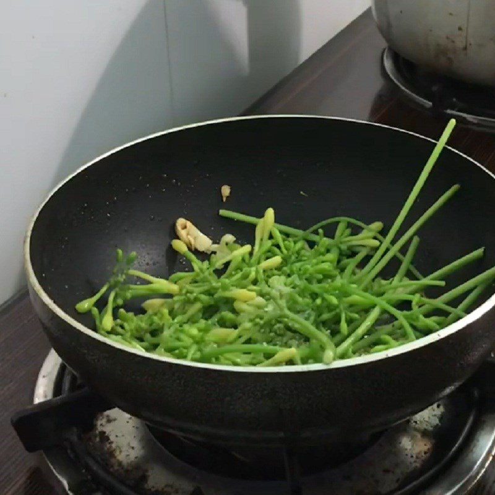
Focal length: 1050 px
Camera distance of the long green stem at (412, 197)?
A) 0.598m
B) 1.249m
C) 0.286m
D) 2.612m
A)
depth check: the chopped garlic at (192, 236) vs the point at (403, 332), which is farther
A) the point at (403, 332)
B) the chopped garlic at (192, 236)
B)
Depth reading at the point at (245, 298)?
A) 0.275m
B) 0.565m
B)
What depth does the camera see the point at (469, 2) at?
A) 2.546m
B) 1.045m
C) 1.631m
D) 0.670m
D)
From where this photo was taken, how far away is the point at (460, 34)?
A) 0.458m
B) 1.035m
C) 0.688m
C)
How far apart are the chopped garlic at (192, 236) and the long green stem at (412, 197) in real space, point to point?
A) 0.134m
B) 0.044m
C) 0.077m
D) 0.025m
A)
Could you work out the distance between the point at (403, 332) and the point at (460, 34)?
A) 0.160m
B) 0.240m
B)
